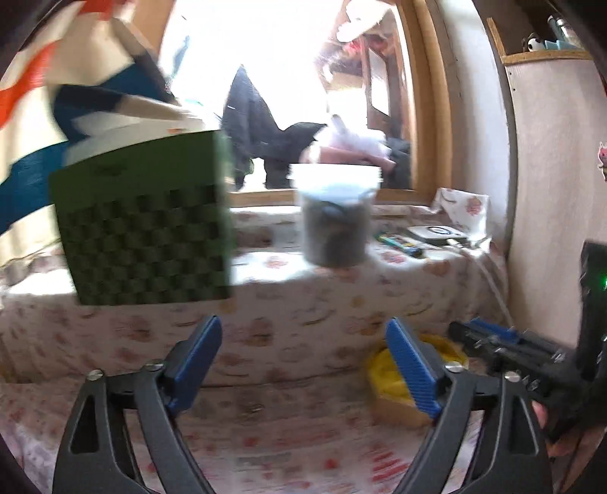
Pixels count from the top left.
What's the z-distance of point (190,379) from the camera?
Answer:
I'd say 7.1 cm.
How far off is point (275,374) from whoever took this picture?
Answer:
About 24.9 cm from the camera.
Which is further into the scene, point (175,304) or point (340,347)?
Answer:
My answer is point (340,347).
